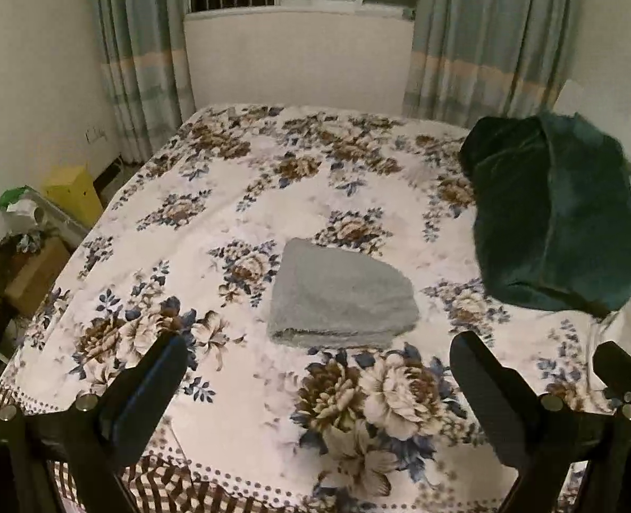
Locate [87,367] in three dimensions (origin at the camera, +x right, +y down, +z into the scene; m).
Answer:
(-0.530, 0.270, 0.606)

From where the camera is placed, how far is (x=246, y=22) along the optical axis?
1.44 meters

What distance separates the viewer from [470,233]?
947 mm

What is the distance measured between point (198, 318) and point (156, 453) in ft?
1.09

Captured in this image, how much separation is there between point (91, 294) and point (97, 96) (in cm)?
174.2

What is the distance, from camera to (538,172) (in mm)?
780

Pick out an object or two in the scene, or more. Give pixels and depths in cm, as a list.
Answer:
- floral bedspread (229,196): 104.3 cm

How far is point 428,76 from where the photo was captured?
4.702ft

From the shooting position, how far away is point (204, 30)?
4.901 ft

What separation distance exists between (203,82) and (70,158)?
1014 mm

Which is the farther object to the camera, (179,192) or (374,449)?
(179,192)

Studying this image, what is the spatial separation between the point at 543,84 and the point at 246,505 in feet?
6.89

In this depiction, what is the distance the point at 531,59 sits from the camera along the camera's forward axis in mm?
1224

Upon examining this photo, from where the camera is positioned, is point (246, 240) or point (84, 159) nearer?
point (246, 240)

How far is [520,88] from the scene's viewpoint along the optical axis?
135.2cm

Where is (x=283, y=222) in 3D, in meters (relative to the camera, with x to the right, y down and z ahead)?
(-0.093, -0.098, 0.959)

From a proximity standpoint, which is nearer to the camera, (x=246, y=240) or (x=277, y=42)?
(x=246, y=240)

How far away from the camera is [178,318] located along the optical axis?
0.72 metres
